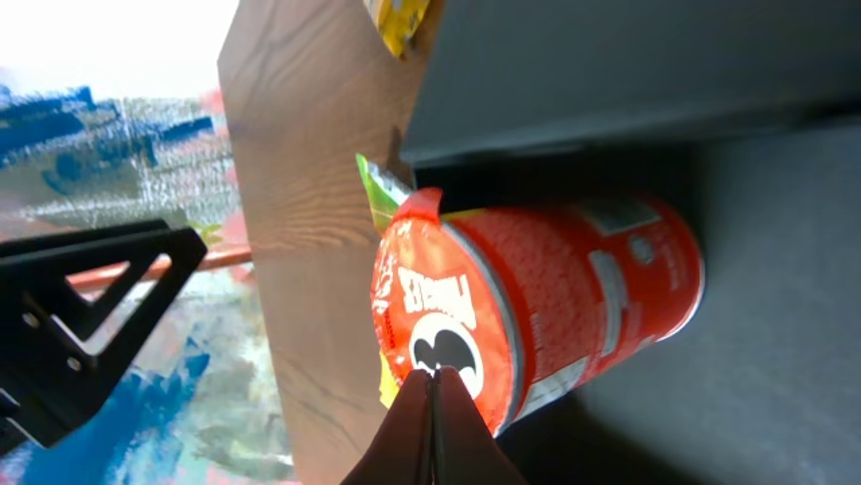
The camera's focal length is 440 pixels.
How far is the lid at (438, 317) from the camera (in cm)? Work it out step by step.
True size: about 6.7 cm
Endpoints: (389, 226), (499, 429)
Size in pixels = sqrt((499 - 389)^2 + (429 - 226)^2) = 231 px
Depth = focal length * true size / size in pixels = 440 * 6.7 / 231 = 12.8 cm
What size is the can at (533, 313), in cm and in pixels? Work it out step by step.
True size: about 11.9 cm
Endpoints: (372, 308), (691, 319)
Size in pixels = sqrt((691 - 372)^2 + (319 - 308)^2) = 319 px
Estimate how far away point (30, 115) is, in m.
0.817
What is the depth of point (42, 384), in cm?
15.1
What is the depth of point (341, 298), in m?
0.471
